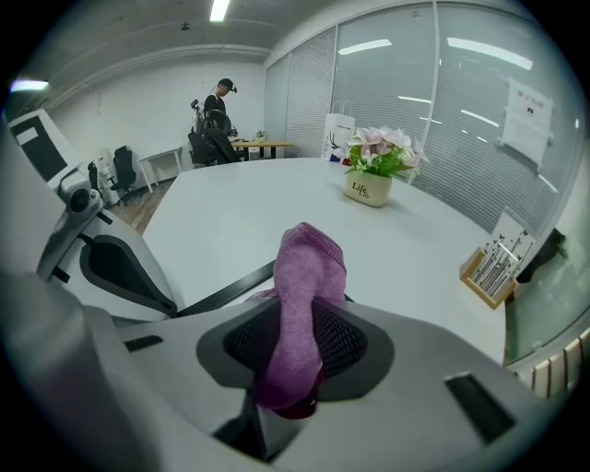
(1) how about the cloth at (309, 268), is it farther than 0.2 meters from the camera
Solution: no
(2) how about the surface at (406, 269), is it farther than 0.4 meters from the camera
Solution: no
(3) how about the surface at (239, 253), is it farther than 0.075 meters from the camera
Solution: yes
